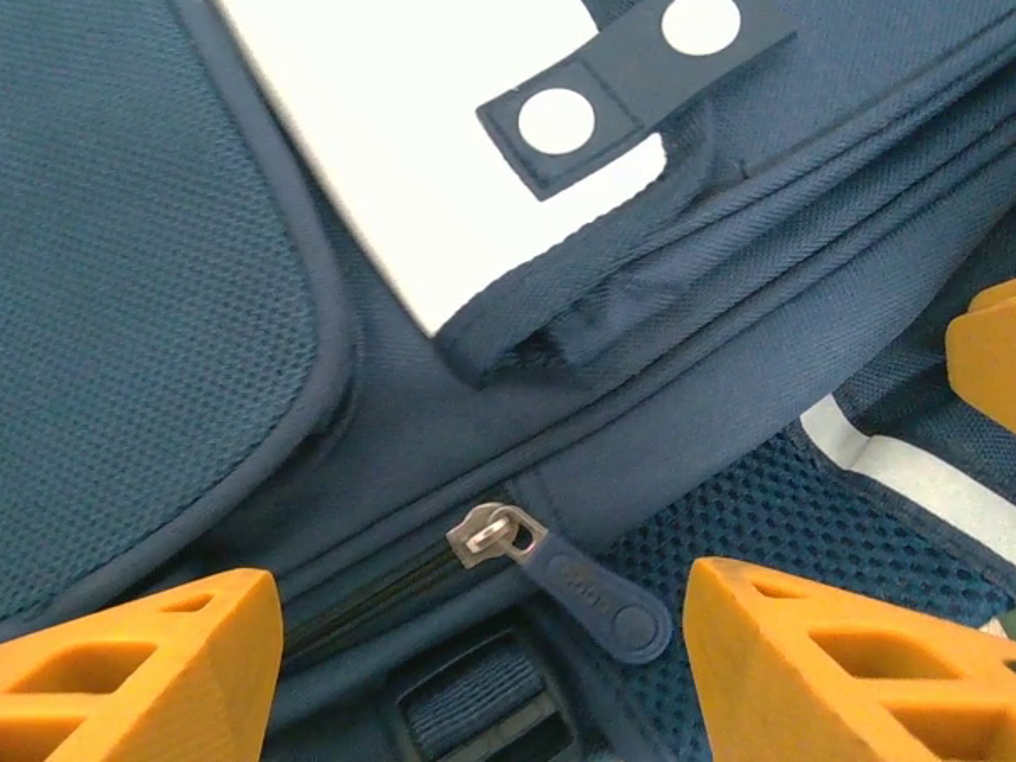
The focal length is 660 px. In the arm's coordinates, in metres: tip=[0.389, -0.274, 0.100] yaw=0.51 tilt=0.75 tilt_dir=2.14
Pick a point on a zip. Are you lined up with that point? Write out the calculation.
Zip: pixel (625, 619)
Where the gripper would land, going straight down: (486, 582)
Error right in the image ≈ 0.025 m
Error up in the image ≈ -0.006 m
Image right, in the arm's axes = (cos(yaw), sin(yaw)) = (cos(0.51), sin(0.51)) = (0.873, 0.488)
Image up, in the arm's axes = (-sin(yaw), cos(yaw)) = (-0.488, 0.873)
Move = error right × image right + error up × image up = 0.025 × (0.873, 0.488) + (-0.006) × (-0.488, 0.873) = (0.025, 0.007) m
Goal = tip + move = (0.389, -0.274) + (0.025, 0.007) = (0.414, -0.267) m
Distance to move = √(0.025² + 0.007²) = 0.026 m
Lined up (within 0.02 m)? 0.026 ≥ 0.02, so no
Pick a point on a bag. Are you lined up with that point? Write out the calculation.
Bag: pixel (199, 378)
Where the gripper would land, going straight down: (486, 582)
Error right in the image ≈ -0.049 m
Error up in the image ≈ 0.034 m
Image right, in the arm's axes = (cos(yaw), sin(yaw)) = (cos(0.51), sin(0.51)) = (0.873, 0.488)
Image up, in the arm's axes = (-sin(yaw), cos(yaw)) = (-0.488, 0.873)
Move = error right × image right + error up × image up = -0.049 × (0.873, 0.488) + 0.034 × (-0.488, 0.873) = (-0.059, 0.006) m
Goal = tip + move = (0.389, -0.274) + (-0.059, 0.006) = (0.330, -0.268) m
Distance to move = √((-0.059)² + 0.006²) = 0.059 m
Lined up (within 0.02 m)? 0.059 ≥ 0.02, so no
